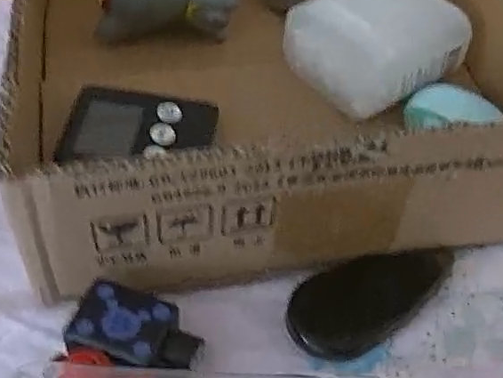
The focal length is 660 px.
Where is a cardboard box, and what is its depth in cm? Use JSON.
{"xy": [291, 213], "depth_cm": 24.8}
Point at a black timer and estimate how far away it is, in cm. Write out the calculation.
Position in the image: (134, 122)
Endpoints: (63, 127), (219, 111)
Span in pixels = sqrt((219 - 63)**2 + (127 - 111)**2) = 157 px
True span ~ 7.3 cm
Distance from the camera = focal length * true span / span in pixels = 660 * 7.3 / 157 = 30.7 cm
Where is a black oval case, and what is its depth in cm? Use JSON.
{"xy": [367, 302], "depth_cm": 26.4}
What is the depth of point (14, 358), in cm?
25.7
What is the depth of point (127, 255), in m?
0.252
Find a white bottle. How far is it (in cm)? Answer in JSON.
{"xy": [376, 45], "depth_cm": 28.8}
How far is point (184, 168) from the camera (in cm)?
21.8
